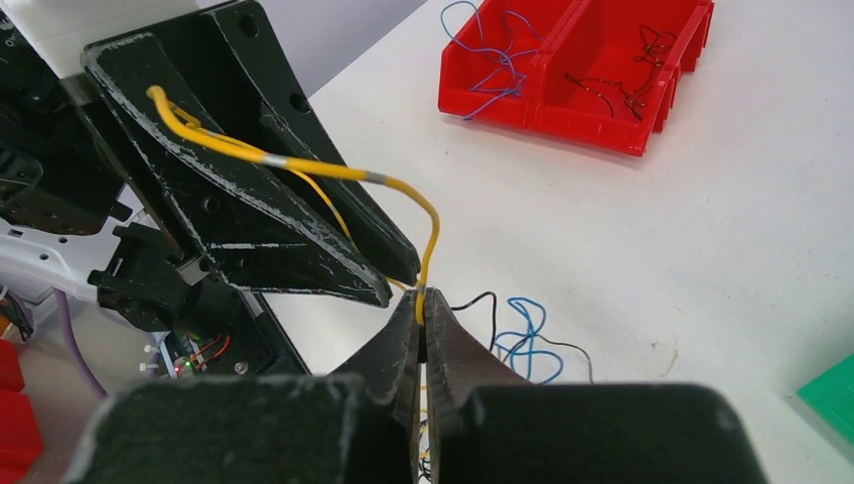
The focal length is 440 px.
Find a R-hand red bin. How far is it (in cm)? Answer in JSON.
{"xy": [614, 49], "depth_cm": 50.6}
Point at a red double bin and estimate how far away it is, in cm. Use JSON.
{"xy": [22, 448], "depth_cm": 48.7}
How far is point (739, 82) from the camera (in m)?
0.439
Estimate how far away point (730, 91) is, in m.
0.437
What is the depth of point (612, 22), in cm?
48.6
